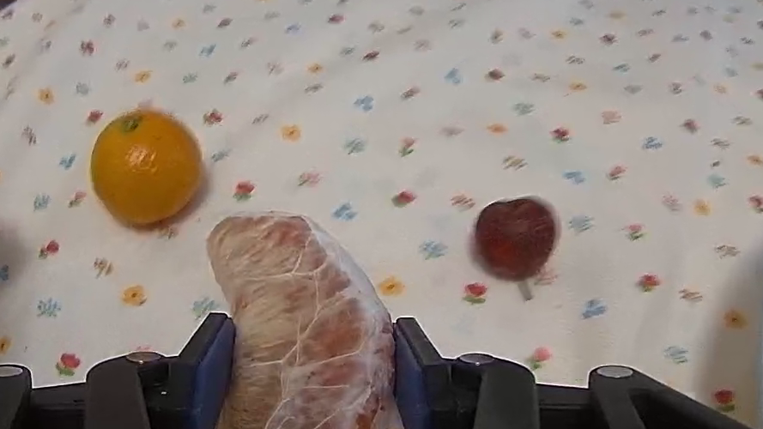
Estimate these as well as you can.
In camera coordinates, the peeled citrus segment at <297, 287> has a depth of 14.2 cm.
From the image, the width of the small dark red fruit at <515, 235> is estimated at 2.6 cm.
